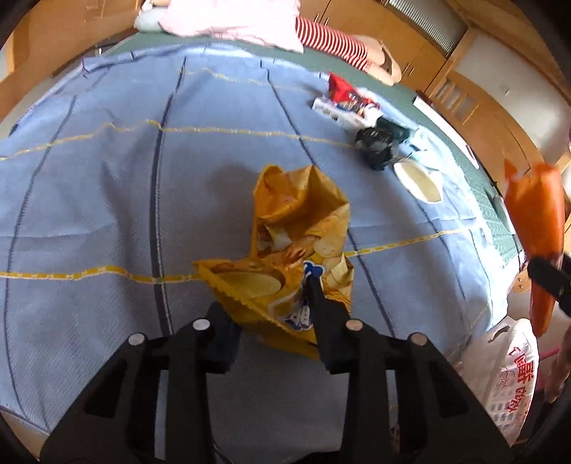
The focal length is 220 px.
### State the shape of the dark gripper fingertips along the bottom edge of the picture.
Small rounded bumps or prongs

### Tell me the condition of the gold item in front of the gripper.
Crumpled

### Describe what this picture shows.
A dark gripper is over a crumpled gold-coloured item on blue quilted fabric, with several other small items lying near the far edge.

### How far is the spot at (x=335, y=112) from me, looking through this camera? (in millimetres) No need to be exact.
I'd say 294 mm.

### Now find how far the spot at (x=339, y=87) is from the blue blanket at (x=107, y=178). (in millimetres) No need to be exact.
Around 332 mm, point to point.

